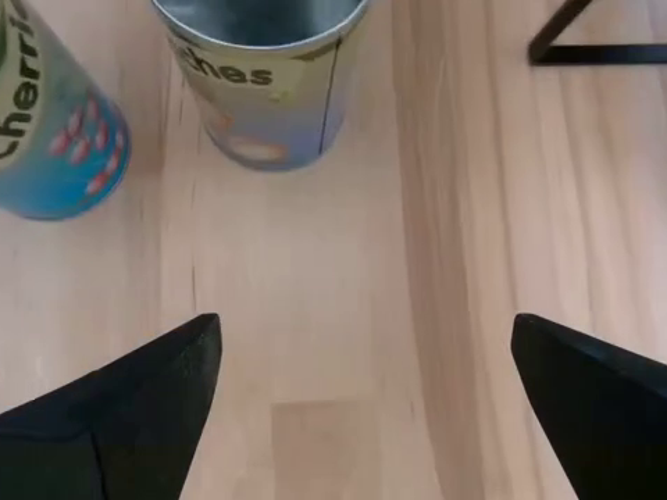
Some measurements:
<question>How far must I translate sideways so my jaws align with the can at pixel (x=9, y=127)?
[a] 103 mm to the right [b] 103 mm to the left</question>
<answer>[b]</answer>
<question>What depth would a depth sensor at the camera report for the can at pixel (x=9, y=127)?
[a] 247 mm [b] 128 mm</question>
<answer>[b]</answer>
<question>End effector frame, image vertical: up or down toward the can at pixel (x=9, y=127)?
[a] up [b] down</question>
<answer>[a]</answer>
